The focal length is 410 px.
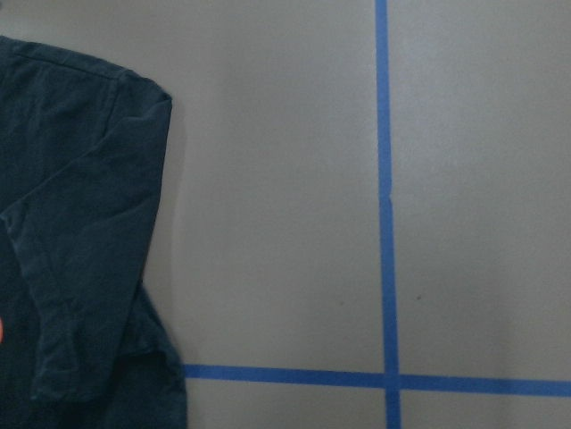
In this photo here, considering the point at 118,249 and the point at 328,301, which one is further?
the point at 118,249

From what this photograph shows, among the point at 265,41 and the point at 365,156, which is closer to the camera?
the point at 365,156

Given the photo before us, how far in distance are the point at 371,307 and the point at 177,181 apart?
7.39 inches

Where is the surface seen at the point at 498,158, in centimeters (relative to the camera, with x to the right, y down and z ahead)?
(15.8, -4.1, 30.8)

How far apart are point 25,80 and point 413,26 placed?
366 mm

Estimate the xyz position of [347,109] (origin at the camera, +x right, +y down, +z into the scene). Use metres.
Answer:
(0.050, -0.085, 0.339)

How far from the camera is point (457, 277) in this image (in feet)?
0.954

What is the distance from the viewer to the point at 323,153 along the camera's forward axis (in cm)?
33.3

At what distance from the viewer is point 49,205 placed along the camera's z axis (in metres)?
0.362

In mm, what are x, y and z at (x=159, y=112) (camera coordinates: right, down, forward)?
(-111, -88, 361)

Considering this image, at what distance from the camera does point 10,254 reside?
357mm

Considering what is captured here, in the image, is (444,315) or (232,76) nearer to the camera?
(444,315)

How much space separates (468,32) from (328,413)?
31.5cm

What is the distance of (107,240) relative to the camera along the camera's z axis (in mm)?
340

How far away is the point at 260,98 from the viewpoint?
356 millimetres

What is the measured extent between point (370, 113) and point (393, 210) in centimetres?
8.3

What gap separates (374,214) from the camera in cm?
31.3

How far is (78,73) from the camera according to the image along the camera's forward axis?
1.291 feet

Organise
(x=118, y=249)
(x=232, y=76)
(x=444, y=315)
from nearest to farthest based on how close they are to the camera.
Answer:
(x=444, y=315) < (x=118, y=249) < (x=232, y=76)

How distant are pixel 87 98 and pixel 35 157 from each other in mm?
73

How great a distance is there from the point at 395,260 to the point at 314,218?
0.068m

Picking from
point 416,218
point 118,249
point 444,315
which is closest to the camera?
point 444,315

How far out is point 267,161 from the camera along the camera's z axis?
0.339 meters
